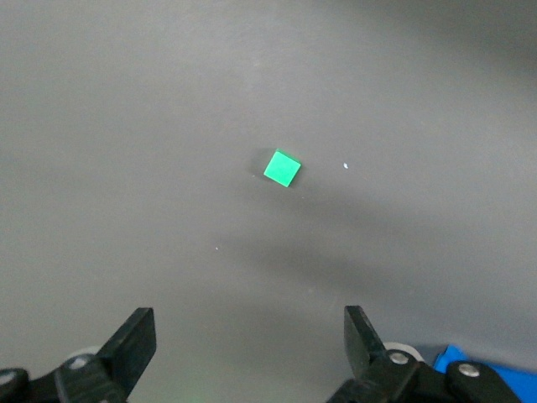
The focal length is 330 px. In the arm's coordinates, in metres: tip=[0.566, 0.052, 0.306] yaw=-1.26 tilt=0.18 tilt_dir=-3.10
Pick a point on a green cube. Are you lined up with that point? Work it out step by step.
Green cube: pixel (282, 168)
Where the gripper would land: (274, 192)
Gap right in the picture ≈ 0.012 m
Gap up in the picture ≈ 0.036 m
Picture right, in the arm's axes = (cos(yaw), sin(yaw)) = (cos(-1.26), sin(-1.26)) = (0.306, -0.952)
Picture up, in the arm's axes = (-sin(yaw), cos(yaw)) = (0.952, 0.306)
Move = gap right · picture right + gap up · picture up = 0.012 · (0.306, -0.952) + 0.036 · (0.952, 0.306) = (0.038, 0.000) m
Target = tip + move = (0.566, 0.052) + (0.038, 0.000) = (0.604, 0.052) m
Length of the move = √(0.038² + 0.000²) = 0.038 m
Lined up (within 0.02 m)? 0.038 ≥ 0.02, so no
